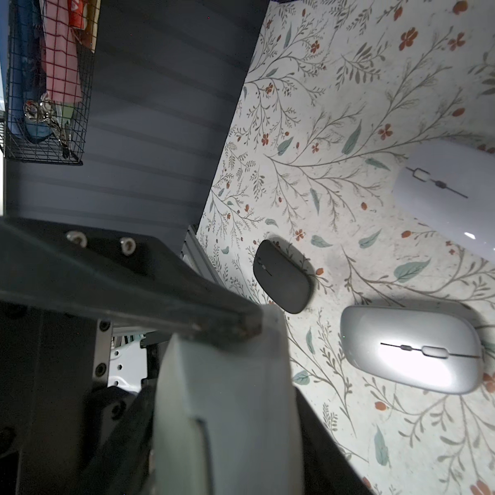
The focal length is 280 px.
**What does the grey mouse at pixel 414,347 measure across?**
55 millimeters

